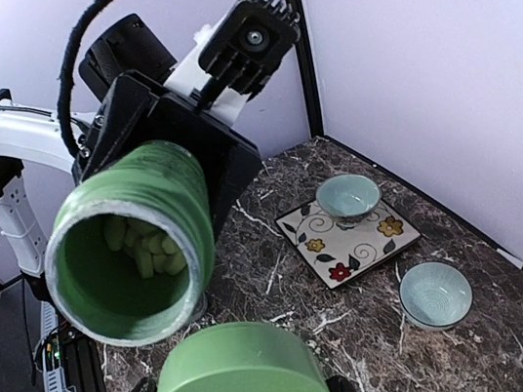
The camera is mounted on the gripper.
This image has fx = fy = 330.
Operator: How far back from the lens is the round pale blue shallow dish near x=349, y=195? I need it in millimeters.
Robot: 613 mm
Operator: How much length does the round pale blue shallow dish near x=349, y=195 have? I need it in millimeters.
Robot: 119 mm
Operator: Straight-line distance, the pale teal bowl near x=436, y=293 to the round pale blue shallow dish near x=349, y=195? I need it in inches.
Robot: 9.9 in
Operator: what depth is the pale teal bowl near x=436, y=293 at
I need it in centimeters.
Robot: 43.8 cm
